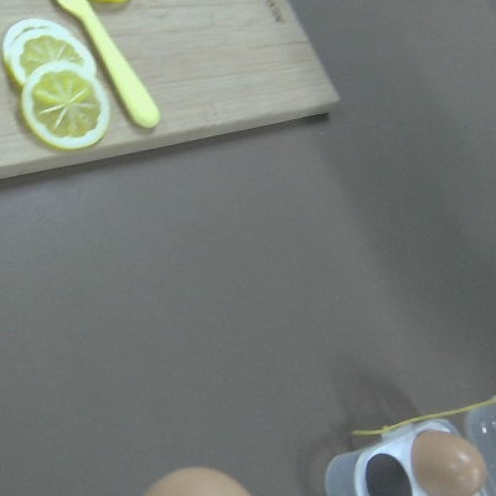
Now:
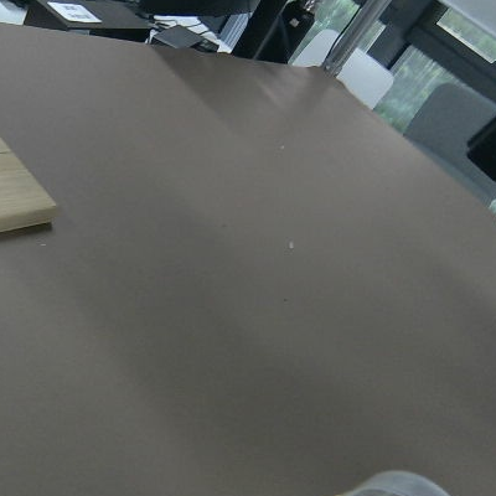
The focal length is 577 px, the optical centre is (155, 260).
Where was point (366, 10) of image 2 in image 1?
out of view
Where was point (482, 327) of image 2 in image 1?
out of view
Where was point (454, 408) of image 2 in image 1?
out of view
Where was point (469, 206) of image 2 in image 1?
out of view
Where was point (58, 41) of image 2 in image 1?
out of view
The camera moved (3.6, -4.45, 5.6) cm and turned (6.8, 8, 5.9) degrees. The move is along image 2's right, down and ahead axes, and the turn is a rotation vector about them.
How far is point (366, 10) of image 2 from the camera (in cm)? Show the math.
Match in image 1: out of view, so can't triangulate
Depth ≈ 100.3 cm
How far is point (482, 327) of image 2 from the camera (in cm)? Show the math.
Match in image 1: out of view, so can't triangulate
Depth ≈ 63.2 cm
